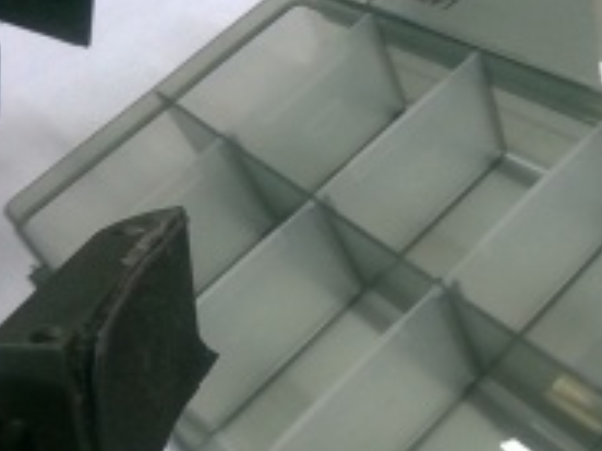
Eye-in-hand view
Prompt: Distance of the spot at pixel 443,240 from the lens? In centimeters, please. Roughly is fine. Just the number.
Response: 22

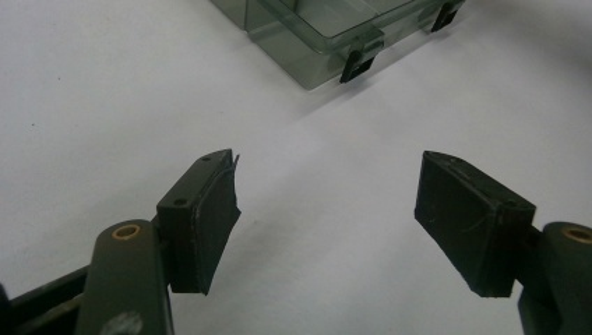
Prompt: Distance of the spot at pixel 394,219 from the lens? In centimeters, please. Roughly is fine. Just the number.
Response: 16

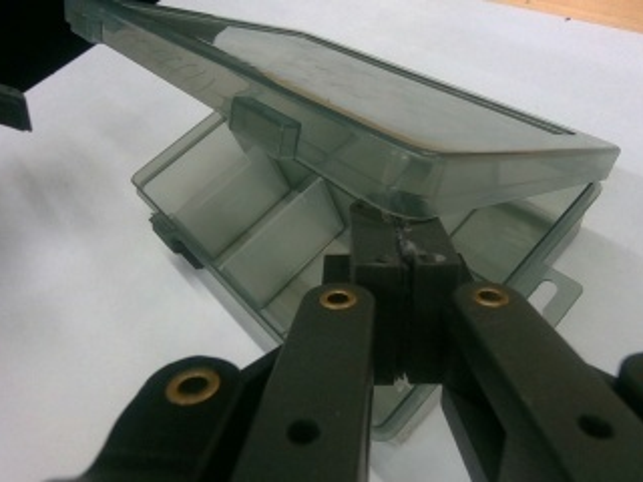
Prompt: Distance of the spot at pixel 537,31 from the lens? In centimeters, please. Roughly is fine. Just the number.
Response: 28

